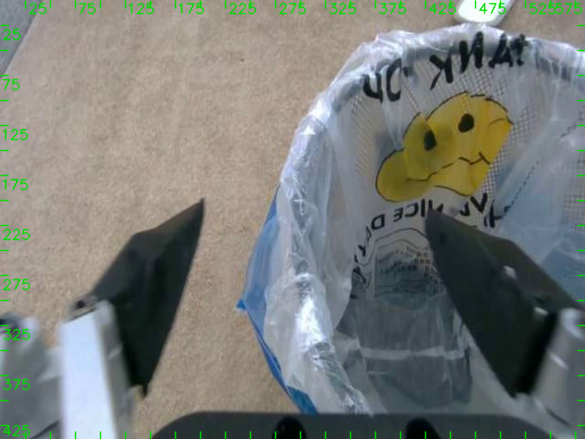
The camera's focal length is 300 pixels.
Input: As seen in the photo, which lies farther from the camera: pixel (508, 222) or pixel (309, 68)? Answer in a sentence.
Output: When pixel (508, 222) and pixel (309, 68) are compared by camera distance, the farther is pixel (309, 68).
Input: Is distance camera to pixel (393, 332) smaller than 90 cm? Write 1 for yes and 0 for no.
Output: 1
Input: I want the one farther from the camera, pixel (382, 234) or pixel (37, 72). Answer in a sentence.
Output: Comparing pixel (37, 72) and pixel (382, 234), the more distant object is pixel (37, 72).
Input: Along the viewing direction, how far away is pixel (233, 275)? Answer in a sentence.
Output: From the lens, pixel (233, 275) is about 43.0 cm away.
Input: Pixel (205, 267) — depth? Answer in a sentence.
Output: The z-distance from the camera to pixel (205, 267) is 43.8 cm.
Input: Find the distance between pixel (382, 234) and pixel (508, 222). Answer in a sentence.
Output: The 3D distance between pixel (382, 234) and pixel (508, 222) comes to 11.4 cm.
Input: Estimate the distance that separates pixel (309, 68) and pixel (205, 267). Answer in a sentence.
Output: In the real scene, pixel (309, 68) and pixel (205, 267) are separated by 34.1 cm, point to point.
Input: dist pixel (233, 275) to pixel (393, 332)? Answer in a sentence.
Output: The direct distance between pixel (233, 275) and pixel (393, 332) works out to 22.8 cm.
